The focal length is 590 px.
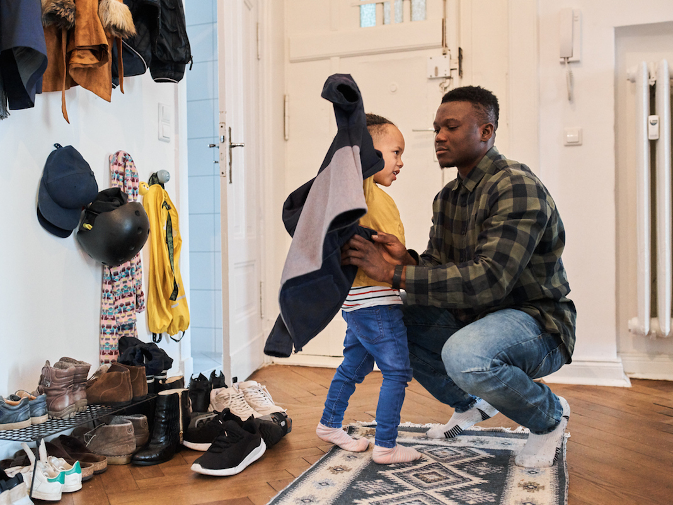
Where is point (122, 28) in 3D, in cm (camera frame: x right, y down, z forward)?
(-68, -72, 186)

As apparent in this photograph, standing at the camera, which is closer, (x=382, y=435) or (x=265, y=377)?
(x=382, y=435)

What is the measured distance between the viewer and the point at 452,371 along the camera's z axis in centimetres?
156

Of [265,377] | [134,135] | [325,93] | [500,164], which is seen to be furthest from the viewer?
[265,377]

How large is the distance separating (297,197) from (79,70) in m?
0.86

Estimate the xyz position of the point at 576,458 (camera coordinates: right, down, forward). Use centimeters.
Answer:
(72, 62, 176)

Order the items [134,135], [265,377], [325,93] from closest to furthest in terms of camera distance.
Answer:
1. [325,93]
2. [134,135]
3. [265,377]

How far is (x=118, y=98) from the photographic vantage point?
7.64 ft

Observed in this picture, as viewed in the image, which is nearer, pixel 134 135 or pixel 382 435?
pixel 382 435

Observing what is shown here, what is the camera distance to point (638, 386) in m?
2.69

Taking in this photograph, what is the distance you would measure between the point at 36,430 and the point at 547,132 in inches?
97.4

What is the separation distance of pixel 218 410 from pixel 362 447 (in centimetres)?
58

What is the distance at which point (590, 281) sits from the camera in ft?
9.22

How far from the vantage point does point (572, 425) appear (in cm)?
209

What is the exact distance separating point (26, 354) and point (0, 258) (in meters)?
0.33

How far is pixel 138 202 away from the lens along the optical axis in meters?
2.22

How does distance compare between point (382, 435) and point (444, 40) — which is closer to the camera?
point (382, 435)

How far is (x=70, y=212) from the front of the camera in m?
2.00

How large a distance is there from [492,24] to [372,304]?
1.97 m

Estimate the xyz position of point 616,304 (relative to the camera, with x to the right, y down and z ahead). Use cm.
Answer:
(138, 25, 288)

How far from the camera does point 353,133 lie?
151 cm

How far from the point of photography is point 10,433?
155cm

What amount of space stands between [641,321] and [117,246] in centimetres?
230
